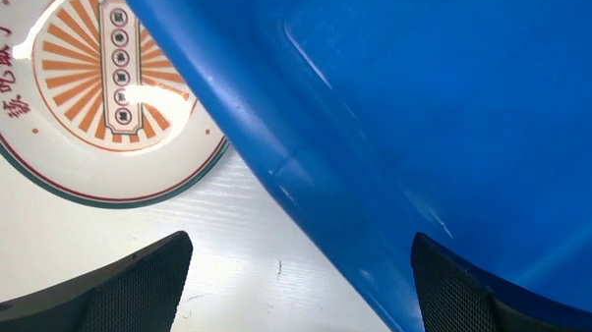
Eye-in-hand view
forward reach from the gripper tips to the rimmed plate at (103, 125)	141 mm
finger-to-blue bin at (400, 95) gap	183 mm
the rimmed plate offset left or right of the gripper	154 mm left
